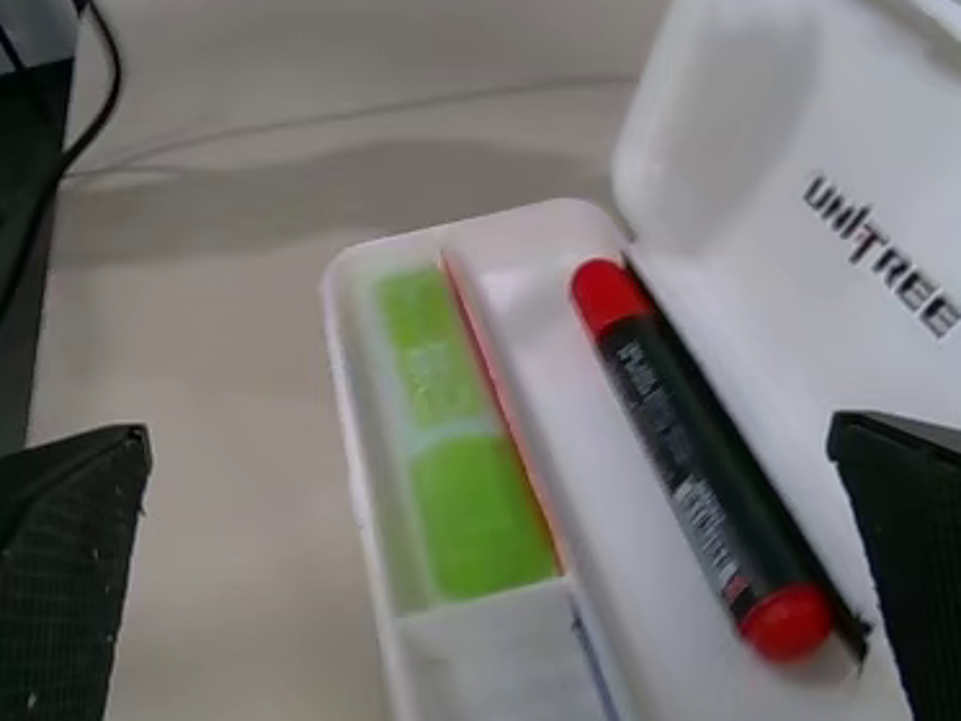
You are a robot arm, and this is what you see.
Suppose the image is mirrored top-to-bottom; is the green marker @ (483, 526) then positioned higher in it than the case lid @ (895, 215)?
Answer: yes
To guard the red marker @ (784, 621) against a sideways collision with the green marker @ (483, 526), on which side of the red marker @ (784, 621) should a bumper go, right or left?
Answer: left
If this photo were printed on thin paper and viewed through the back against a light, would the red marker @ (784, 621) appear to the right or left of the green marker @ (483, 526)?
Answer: left
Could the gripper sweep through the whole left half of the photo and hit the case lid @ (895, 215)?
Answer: no
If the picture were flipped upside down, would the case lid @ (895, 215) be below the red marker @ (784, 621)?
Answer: yes
